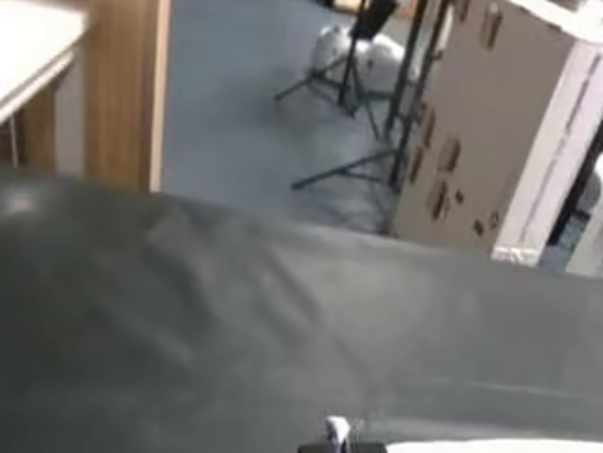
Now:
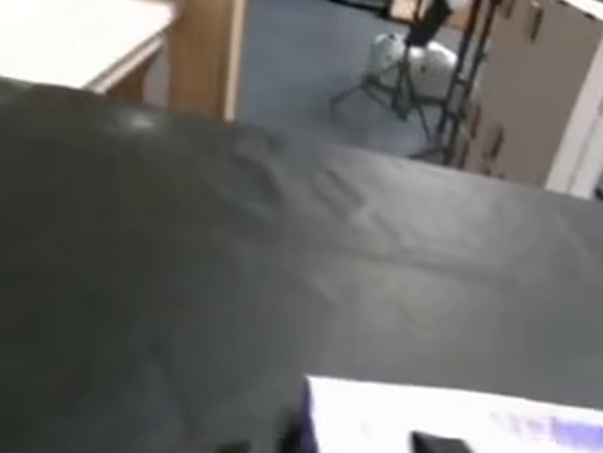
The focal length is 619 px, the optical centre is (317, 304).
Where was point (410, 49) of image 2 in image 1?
[356, 43]
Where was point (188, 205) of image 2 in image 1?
[75, 351]
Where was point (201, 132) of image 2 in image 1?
[103, 208]
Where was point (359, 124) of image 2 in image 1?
[304, 122]
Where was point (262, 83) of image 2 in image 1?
[201, 79]
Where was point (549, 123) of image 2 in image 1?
[511, 140]
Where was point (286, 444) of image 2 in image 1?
out of view
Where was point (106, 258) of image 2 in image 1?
out of view
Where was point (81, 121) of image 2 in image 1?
out of view
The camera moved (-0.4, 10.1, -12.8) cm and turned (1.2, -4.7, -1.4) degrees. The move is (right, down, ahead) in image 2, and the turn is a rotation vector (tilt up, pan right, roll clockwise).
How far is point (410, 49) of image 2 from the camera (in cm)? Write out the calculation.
Match in image 1: (356, 43)
Lens distortion: small
Corrected for the turn = (356, 43) rotated by (-1.2, 4.7, 1.4) degrees = (413, 58)
Parallax in y = 58 - 49 = 9 px, too small to triangulate
Depth ~ 355.8 cm
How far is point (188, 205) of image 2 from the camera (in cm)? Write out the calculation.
Match in image 1: (75, 351)
Lens distortion: small
Corrected for the turn = (75, 351) rotated by (-1.2, 4.7, 1.4) degrees = (130, 357)
Parallax in y = 357 - 205 = 152 px
Pixels from centre = 357 - 304 = 53 px
Depth = (focal length * move down - pixels from centre * move ahead) / parallax = (619 * 10.1 - 53 * (-12.8)) / 152 = (6251.9 - (-678.4)) / 152 = 6930.3 / 152 = 45.6 cm
